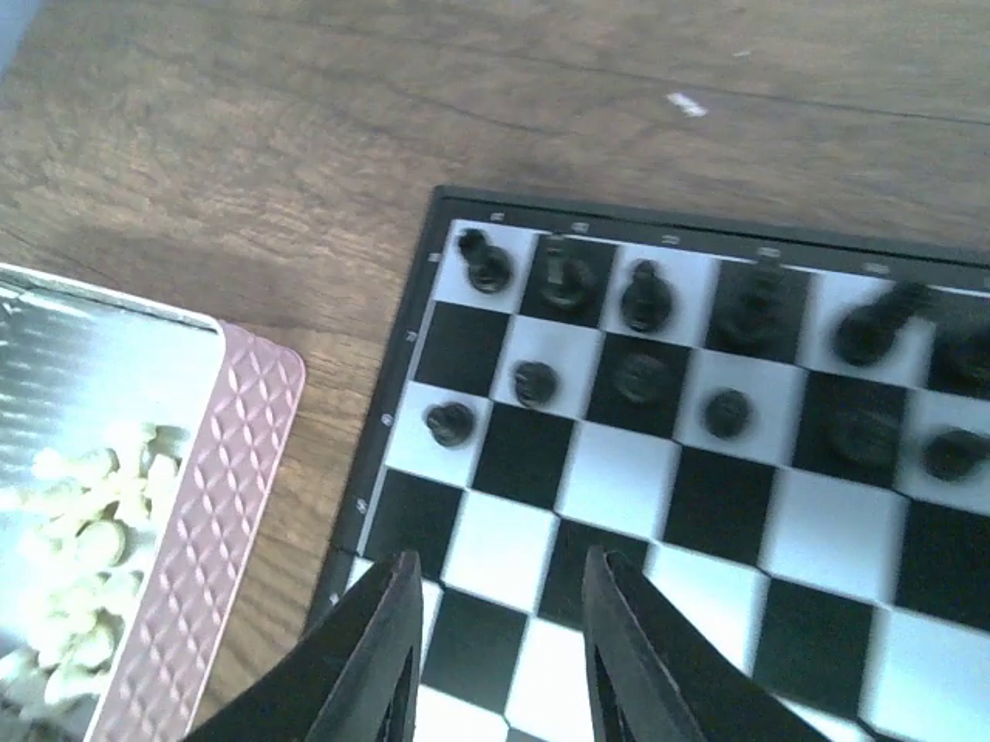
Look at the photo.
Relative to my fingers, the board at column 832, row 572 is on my right.
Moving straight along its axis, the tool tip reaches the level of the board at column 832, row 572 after 0.060 m.
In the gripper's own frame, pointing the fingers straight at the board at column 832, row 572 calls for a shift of 0.095 m right and 0.053 m down.
